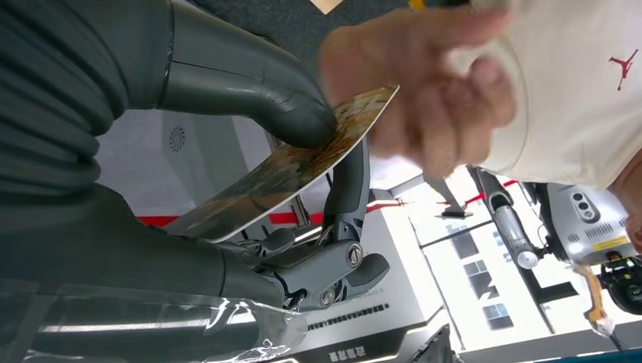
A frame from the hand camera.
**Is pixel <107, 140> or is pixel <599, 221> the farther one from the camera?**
pixel <107, 140>

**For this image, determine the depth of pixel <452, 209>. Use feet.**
10.7

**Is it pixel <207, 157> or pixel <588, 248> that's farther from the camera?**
pixel <588, 248>

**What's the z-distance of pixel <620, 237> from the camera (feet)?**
4.1

